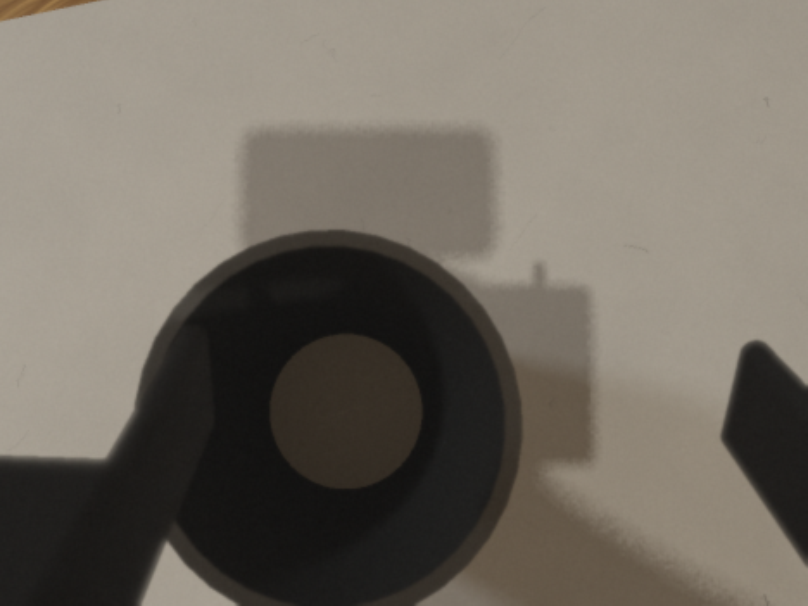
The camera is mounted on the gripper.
- claw alignment to the spot at x=380, y=473 (inches): left by 0.5, down by 3.1
- the spot at x=270, y=323 distance along gripper axis (inches): 2.8
- the cup forward separation from the fingertips along the tool axis (inches): 3.6
- the cup lateral position vs fingertips (inches): left by 0.9
- left or right from the gripper to the spot at x=258, y=542: left
